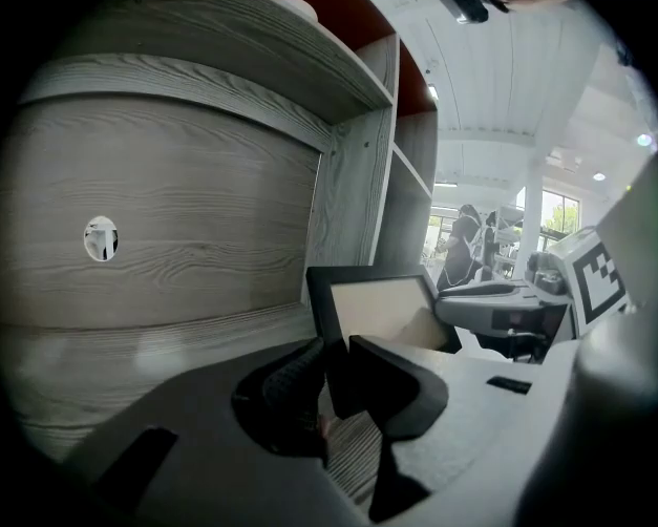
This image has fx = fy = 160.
If I'm looking through this camera, how far away is the point at (400, 227)?
0.40 meters
Out of the point at (259, 154) and the point at (336, 123), which one is the farther away?
the point at (336, 123)
The point at (448, 149) is how far from the camera?
2.19 meters
How far is the point at (461, 143) from me, looking through this camera?
1.73 meters
Quick one: depth of the point at (327, 185)?
0.24 meters
Give the depth of the point at (393, 328) relative to the camera.
0.13 meters
distance from the point at (336, 123) to the point at (327, 185)?
0.12 meters
